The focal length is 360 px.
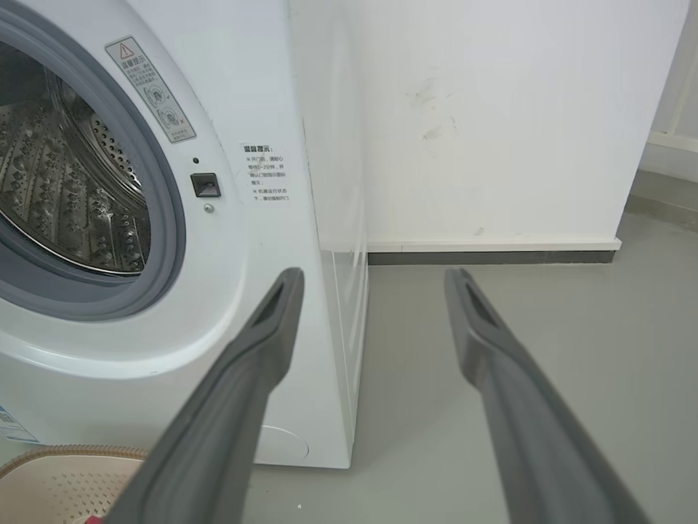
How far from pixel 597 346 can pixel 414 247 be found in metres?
0.494

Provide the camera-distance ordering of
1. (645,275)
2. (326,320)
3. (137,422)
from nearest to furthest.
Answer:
(326,320), (137,422), (645,275)

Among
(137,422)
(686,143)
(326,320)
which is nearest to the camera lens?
(326,320)

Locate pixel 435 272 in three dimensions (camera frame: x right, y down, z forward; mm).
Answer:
(243, 29, 1005)

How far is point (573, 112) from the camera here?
2.510 feet

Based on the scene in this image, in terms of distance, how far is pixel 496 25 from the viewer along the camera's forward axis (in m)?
0.700

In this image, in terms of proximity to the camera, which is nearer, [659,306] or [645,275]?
[659,306]

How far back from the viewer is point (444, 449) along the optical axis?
0.590 metres

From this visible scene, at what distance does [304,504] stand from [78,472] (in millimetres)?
317

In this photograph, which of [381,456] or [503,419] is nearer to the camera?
[503,419]

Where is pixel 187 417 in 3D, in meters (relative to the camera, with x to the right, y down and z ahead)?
(-0.030, 0.029, 0.068)

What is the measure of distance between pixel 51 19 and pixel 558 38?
2.704 ft

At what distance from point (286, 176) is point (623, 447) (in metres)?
0.680

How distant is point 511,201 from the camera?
89.9cm

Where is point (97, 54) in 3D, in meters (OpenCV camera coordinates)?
(-0.194, -0.160, 0.279)

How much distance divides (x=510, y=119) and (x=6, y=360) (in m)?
0.993

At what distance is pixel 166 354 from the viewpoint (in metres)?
0.462

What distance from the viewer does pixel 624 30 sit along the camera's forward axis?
66.3 cm

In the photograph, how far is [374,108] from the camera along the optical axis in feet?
2.721

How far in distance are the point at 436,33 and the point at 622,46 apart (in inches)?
14.93

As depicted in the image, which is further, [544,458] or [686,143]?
[686,143]

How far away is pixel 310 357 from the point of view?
415 mm

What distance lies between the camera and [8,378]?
508mm
